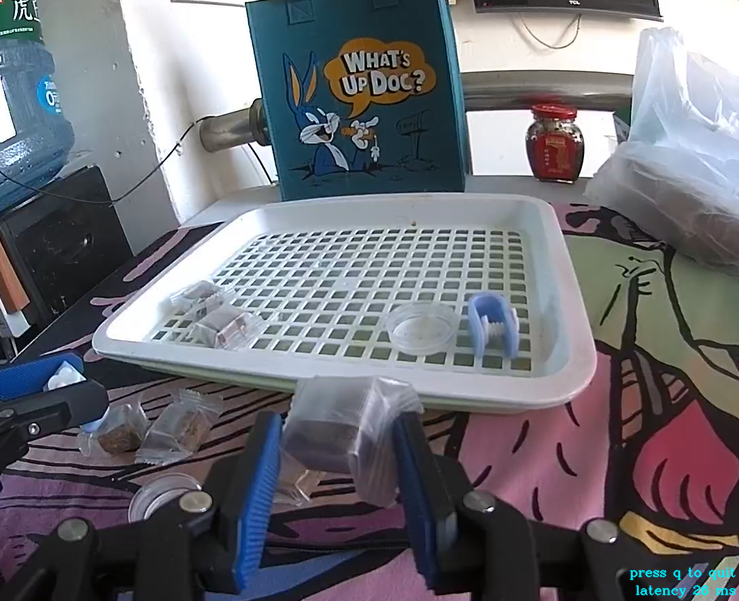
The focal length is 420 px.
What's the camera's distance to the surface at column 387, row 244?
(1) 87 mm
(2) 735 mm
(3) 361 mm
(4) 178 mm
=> (3)
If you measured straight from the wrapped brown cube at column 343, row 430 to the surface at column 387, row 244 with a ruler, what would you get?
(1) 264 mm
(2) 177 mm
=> (1)
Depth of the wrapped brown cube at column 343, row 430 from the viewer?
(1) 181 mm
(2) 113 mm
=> (2)
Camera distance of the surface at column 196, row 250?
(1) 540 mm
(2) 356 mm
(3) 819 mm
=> (2)
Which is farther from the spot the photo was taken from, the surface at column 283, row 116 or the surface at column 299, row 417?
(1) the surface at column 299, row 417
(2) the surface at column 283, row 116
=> (2)
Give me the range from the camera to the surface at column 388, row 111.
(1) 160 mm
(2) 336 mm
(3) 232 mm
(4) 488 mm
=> (4)
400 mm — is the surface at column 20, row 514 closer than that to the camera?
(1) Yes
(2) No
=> (1)
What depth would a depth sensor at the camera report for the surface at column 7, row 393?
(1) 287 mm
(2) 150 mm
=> (2)
